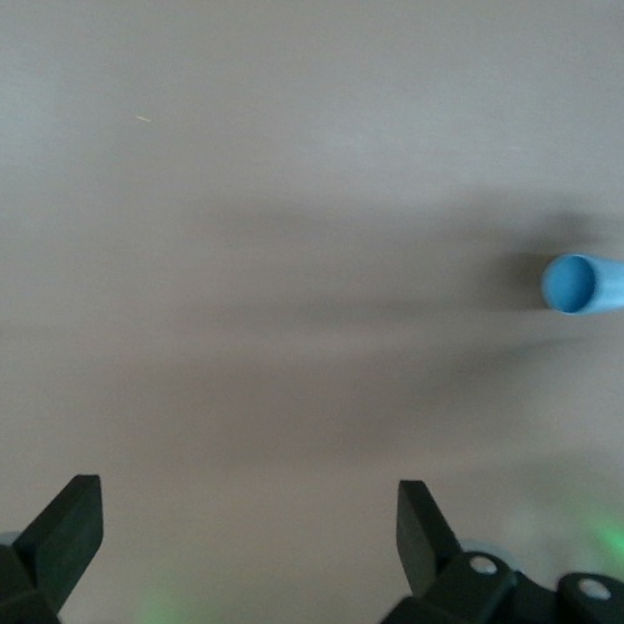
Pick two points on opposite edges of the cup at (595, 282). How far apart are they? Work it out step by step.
Real size ≈ 7.0 cm
Edge pixels: (595, 256), (595, 312)
Apparent size = 312 - 256 = 56 px
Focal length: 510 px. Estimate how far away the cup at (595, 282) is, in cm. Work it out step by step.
Distance from the camera = focal length * real size / apparent size = 510 * 7.0 / 56 = 63.8 cm
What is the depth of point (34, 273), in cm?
49.5
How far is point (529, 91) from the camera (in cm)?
59.0
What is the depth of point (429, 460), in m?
0.71
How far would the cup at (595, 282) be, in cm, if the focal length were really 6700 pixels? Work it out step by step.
Distance from the camera = focal length * real size / apparent size = 6700 * 7.0 / 56 = 837.5 cm
